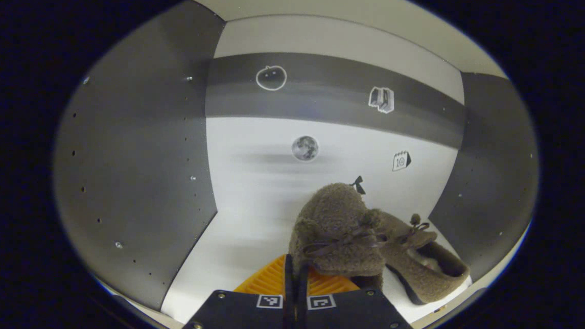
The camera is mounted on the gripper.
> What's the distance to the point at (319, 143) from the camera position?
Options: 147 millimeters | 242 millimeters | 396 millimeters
242 millimeters
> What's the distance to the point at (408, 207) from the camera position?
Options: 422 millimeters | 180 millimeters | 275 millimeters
275 millimeters
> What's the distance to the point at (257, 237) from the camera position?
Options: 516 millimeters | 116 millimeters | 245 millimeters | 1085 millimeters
245 millimeters
